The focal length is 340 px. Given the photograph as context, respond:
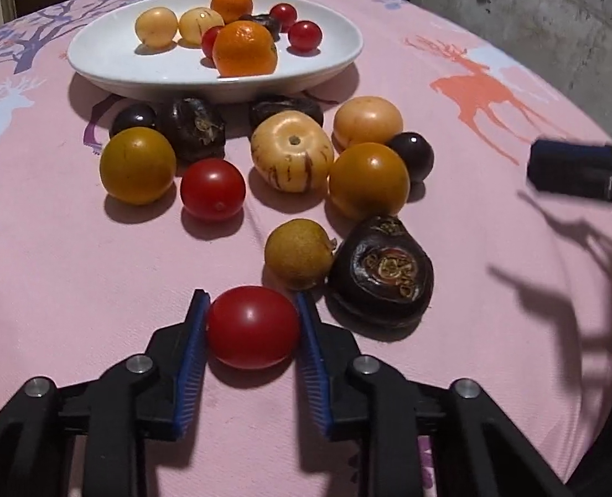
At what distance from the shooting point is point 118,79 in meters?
0.160

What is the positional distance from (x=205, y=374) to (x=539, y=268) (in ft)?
0.587

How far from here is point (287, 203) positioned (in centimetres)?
16.4

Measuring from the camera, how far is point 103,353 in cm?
10.6

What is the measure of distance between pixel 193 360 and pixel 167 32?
0.277 m

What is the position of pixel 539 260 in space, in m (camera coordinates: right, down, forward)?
(0.138, 0.011, 0.165)

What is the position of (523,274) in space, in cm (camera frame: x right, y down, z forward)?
(12.0, 1.6, 15.8)

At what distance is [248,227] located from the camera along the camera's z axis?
0.154 m

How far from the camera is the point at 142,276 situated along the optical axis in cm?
13.0

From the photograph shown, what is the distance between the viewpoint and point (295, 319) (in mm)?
112

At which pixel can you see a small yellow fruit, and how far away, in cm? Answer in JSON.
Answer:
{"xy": [299, 254], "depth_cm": 12.5}

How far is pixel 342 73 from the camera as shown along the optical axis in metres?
0.265

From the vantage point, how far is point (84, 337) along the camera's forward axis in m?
0.107

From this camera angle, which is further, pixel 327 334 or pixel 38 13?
pixel 38 13

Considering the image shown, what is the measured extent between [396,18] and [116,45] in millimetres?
391

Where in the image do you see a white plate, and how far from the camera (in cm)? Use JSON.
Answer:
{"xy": [124, 61], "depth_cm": 23.0}

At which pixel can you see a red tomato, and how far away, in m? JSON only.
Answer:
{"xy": [252, 327], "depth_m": 0.101}

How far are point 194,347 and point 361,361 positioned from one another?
1.80 inches

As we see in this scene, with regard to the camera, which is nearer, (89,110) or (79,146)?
(79,146)

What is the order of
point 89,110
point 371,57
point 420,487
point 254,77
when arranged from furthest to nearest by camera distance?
point 371,57 > point 89,110 > point 254,77 > point 420,487

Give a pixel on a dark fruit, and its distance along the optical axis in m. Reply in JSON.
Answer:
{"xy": [384, 279], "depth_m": 0.123}
